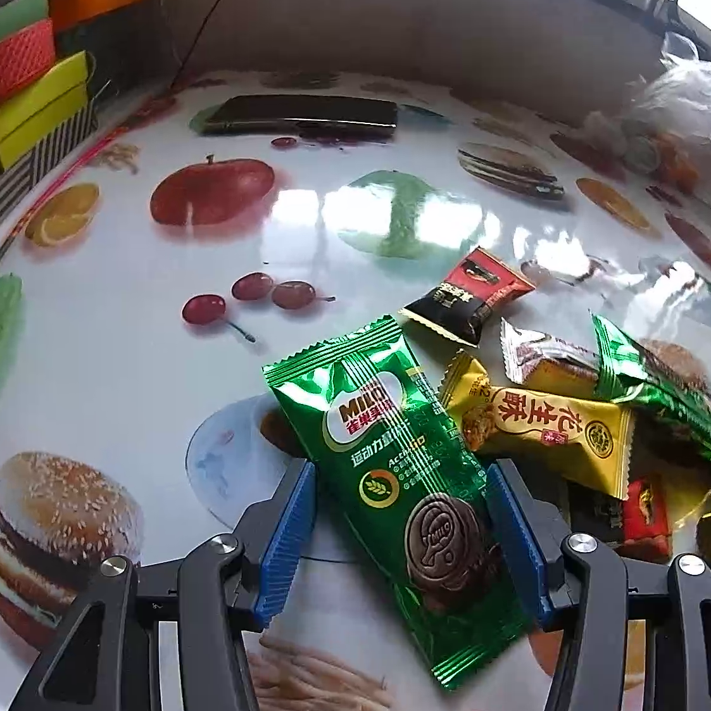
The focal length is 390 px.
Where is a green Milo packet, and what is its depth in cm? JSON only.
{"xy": [401, 465], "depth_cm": 12.0}
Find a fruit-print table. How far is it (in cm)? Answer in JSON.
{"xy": [104, 351], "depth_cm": 13.7}
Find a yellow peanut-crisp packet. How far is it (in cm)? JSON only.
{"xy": [547, 433], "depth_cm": 12.7}
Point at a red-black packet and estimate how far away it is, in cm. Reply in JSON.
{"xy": [468, 297], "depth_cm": 16.6}
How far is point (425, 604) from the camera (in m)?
0.103
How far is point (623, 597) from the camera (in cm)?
5.7
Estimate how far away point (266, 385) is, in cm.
14.4
